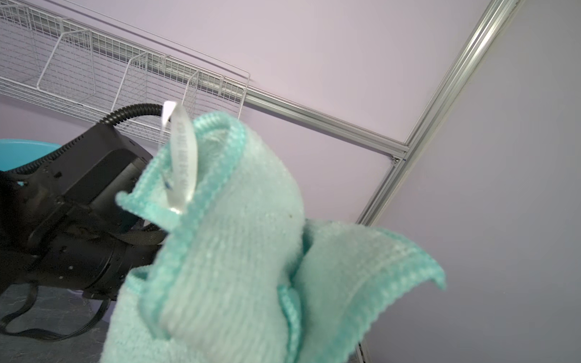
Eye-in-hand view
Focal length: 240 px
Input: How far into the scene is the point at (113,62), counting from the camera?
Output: 21.1 in.
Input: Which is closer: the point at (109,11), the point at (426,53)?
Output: The point at (109,11).
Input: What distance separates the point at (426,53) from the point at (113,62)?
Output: 29.1 in.
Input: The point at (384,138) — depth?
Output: 26.7 in.
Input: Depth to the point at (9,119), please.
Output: 22.8 in.
